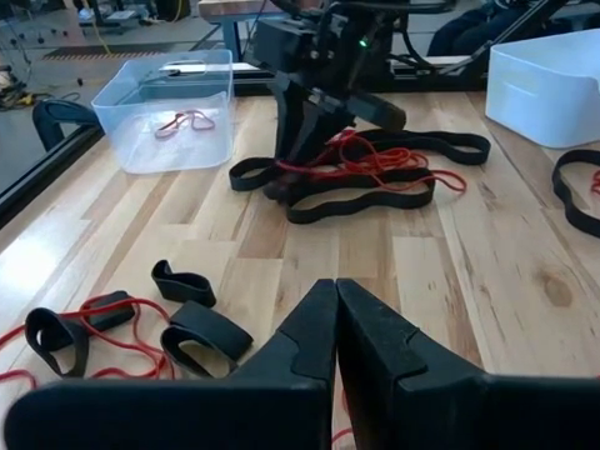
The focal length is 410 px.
Comparing how far the point at 106,141 and the point at 276,316 are from the camera, the nearer is the point at 276,316.
The distance between the camera and the point at 313,69 comes out to 13.2 inches.
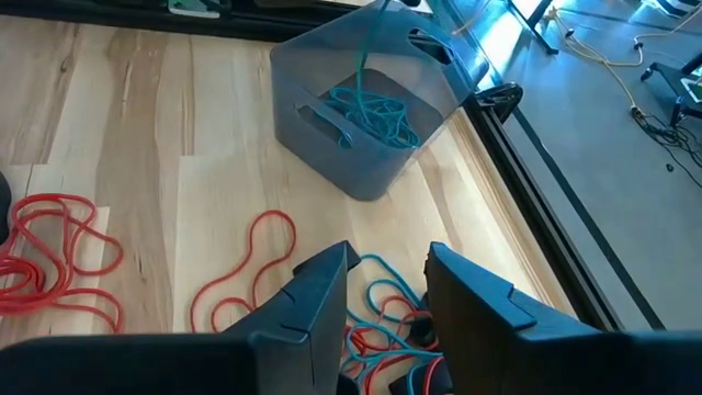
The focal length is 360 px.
Comparing how far the point at 553,248 and the point at 68,130 are from the camera, the nearer is the point at 68,130.
The distance between the camera and the point at 147,106 comes out to 12.3 inches.
